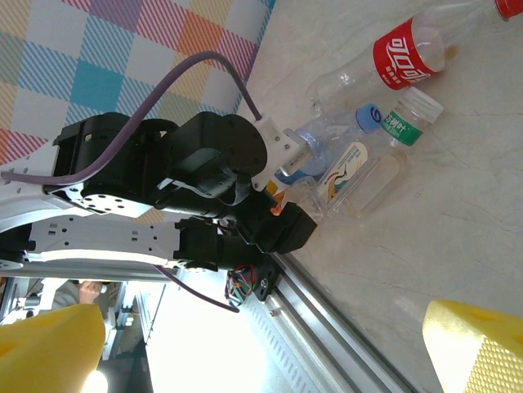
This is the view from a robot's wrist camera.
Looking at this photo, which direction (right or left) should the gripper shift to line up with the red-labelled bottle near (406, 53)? right
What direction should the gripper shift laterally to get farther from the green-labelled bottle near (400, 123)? left
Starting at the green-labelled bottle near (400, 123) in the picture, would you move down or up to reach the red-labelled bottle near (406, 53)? up
